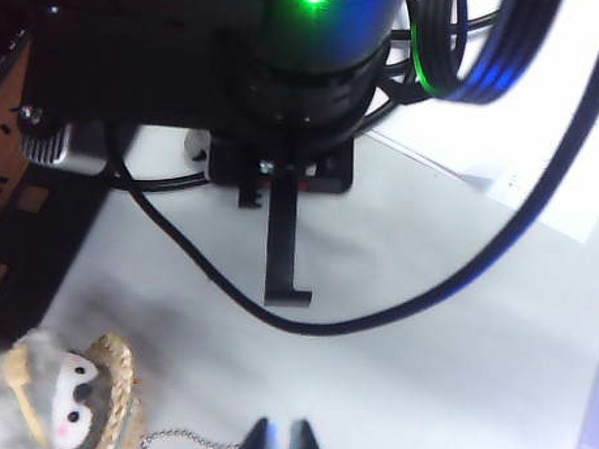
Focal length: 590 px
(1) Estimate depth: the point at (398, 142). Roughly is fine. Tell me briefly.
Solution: 34 cm.
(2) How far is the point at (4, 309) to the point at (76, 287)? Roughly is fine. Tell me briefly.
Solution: The distance is about 4 cm.
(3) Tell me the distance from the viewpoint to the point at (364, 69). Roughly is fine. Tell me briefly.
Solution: Somewhere near 16 cm.
